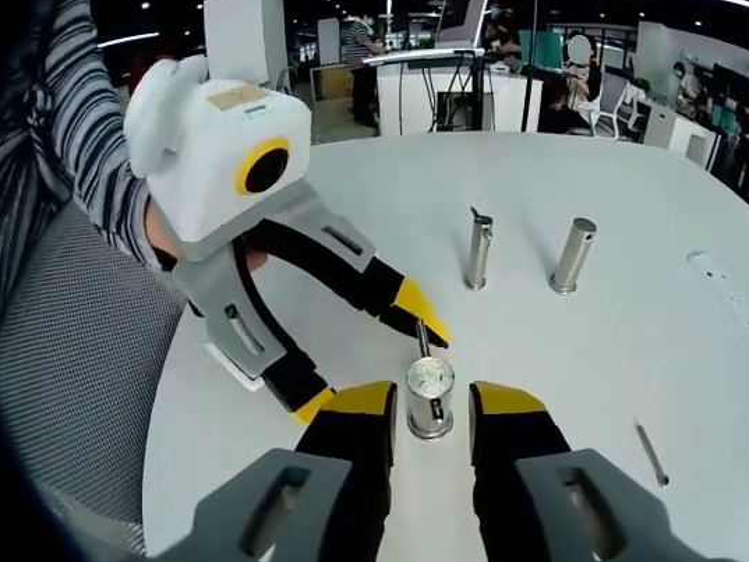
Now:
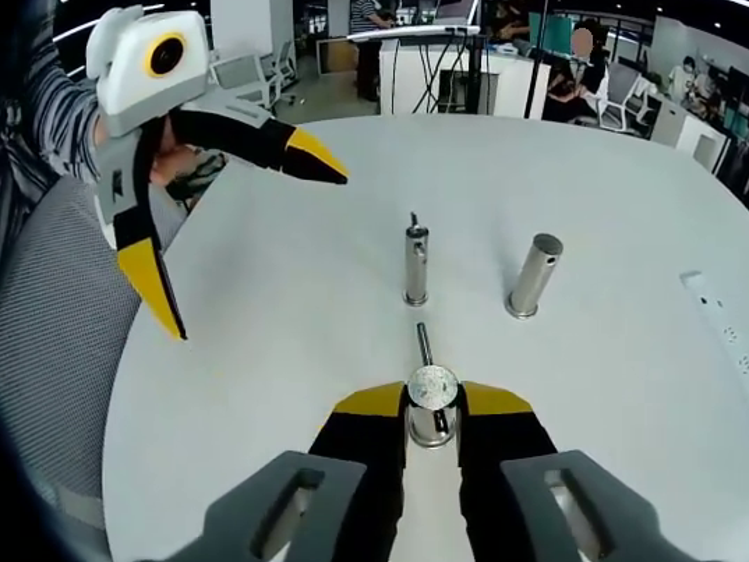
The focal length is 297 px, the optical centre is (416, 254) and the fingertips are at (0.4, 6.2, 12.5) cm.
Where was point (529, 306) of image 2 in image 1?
[570, 281]
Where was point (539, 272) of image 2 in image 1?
[579, 249]
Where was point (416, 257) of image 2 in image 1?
[482, 242]
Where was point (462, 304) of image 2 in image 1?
[513, 285]
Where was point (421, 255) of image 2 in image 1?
[487, 240]
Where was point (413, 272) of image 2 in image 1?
[474, 258]
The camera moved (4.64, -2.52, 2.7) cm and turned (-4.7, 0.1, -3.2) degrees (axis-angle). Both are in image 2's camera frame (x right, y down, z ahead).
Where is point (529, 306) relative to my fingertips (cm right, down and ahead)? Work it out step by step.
Same point in image 1: (570, 281)
Lens distortion: large, but it mostly cancels out here
Without the rotation = (570, 281) rotated by (4.7, -0.1, 3.2) degrees = (567, 265)
Shift in y = 265 - 306 = -41 px
Pixels from centre = 265 - 254 = 11 px
Depth = (focal length * move down - pixels from centre * move ahead) / shift = (297 * (-2.52) - 11 * 2.7) / (-41) = (-748.44 - 29.7) / (-41) = -778.14 / (-41) = 19.0 cm
Right of the camera ≈ 7.6 cm
Down from the camera ≈ 3.5 cm
Offset = (right, down, depth) - fingertips = (7.6, 3.5, 19.0) - (0.4, 6.2, 12.5) = (7.2, -2.7, 6.5) cm
Would the fingertips close on that exact spot? no
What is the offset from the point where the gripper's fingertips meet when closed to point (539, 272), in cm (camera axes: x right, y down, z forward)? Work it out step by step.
Same point in image 1: (579, 249)
Lens distortion: too large to triangulate
Depth by eye ≈ 17.3 cm
Right of the camera ≈ 7.6 cm
Down from the camera ≈ 1.1 cm
Offset = (right, down, depth) - fingertips = (7.6, 1.1, 17.3) - (0.4, 6.2, 12.5) = (7.2, -5.1, 4.8) cm
Would the fingertips close on that exact spot? no
